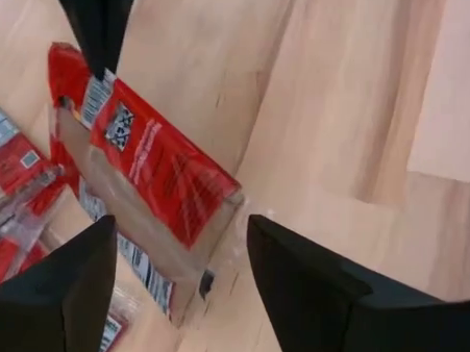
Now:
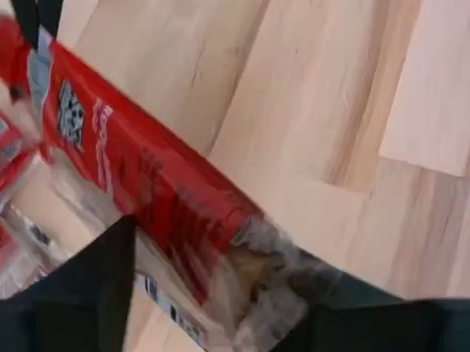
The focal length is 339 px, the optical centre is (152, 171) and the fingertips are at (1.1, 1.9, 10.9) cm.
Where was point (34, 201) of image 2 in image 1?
[69, 225]
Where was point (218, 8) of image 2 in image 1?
[238, 34]
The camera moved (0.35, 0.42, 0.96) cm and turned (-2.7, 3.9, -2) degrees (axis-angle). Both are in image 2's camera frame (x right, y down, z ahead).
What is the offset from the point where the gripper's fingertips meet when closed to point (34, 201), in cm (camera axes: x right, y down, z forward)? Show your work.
Match in image 1: (69, 225)
Lens distortion: small
With the camera's turn undone = (69, 225) rotated by (2.7, -3.9, 2) degrees = (43, 206)
Parallax in x = 43 − 34 = 9 px, too small to triangulate
Depth by eye ≈ 24.1 cm
Right of the camera = (x − centre x) × depth ÷ focal length = (34 − 152) × 24.1 ÷ 339 = -8.4 cm
Down from the camera = (y − centre y) × depth ÷ focal length = (201 − 171) × 24.1 ÷ 339 = 2.1 cm
Offset = (right, down, depth) − fingertips = (-8.4, 2.1, 24.1) − (1.1, 1.9, 10.9) = (-9.5, 0.2, 13.2) cm
Is that point where the fingertips would close? no
